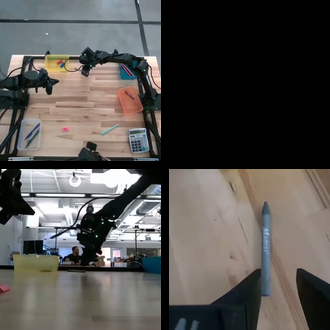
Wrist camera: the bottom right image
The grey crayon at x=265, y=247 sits 1.4 in from the gripper's fingertips.
